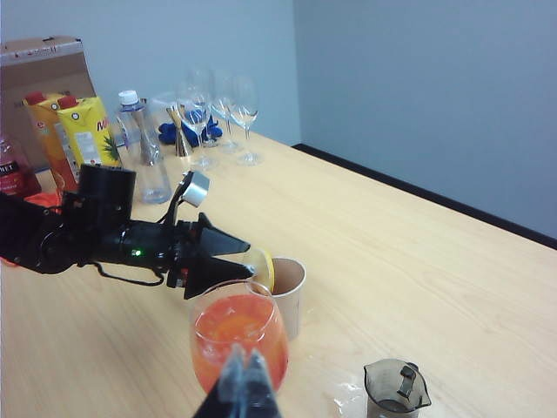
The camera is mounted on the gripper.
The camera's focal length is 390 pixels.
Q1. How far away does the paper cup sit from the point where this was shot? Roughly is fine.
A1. 52 centimetres

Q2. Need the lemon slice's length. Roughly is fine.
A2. 6 centimetres

